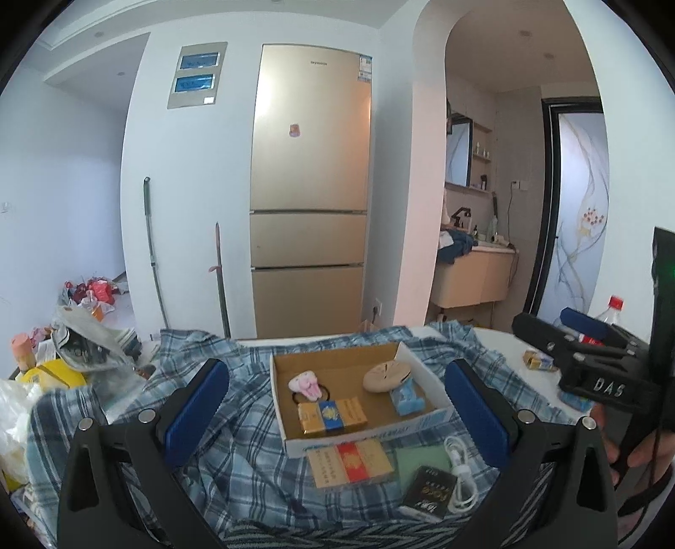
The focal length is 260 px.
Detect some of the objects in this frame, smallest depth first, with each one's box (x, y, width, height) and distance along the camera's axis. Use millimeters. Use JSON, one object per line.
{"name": "small blue packet", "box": [389, 377, 36, 39], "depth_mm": 334}
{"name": "pink hair tie", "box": [288, 371, 41, 33], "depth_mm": 366}
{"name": "beige oval case", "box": [363, 361, 47, 32], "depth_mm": 380}
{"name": "shallow cardboard box", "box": [270, 343, 184, 115], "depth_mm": 440}
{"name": "gold refrigerator", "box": [250, 45, 121, 293], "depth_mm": 999}

